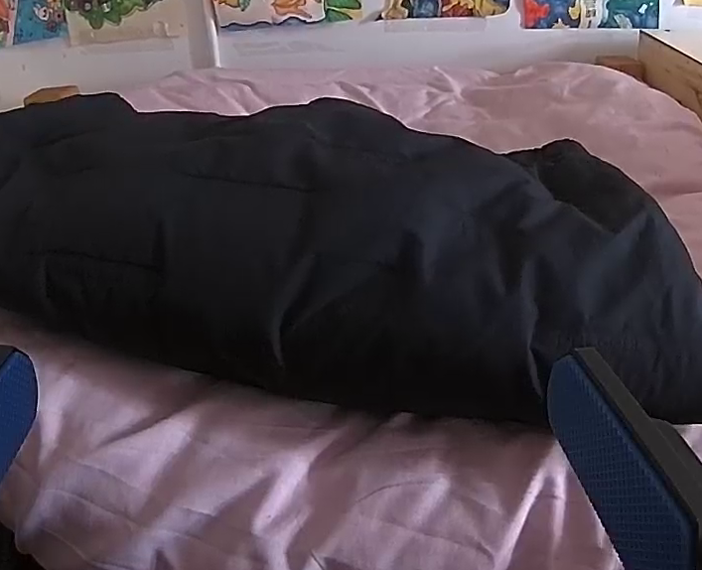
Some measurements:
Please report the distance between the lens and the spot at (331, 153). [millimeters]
332 millimeters
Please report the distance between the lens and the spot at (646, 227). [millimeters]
312 millimeters
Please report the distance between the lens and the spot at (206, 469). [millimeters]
297 millimeters
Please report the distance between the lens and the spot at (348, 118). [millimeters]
382 millimeters
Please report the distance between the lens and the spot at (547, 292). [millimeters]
269 millimeters
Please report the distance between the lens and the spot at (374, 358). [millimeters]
270 millimeters
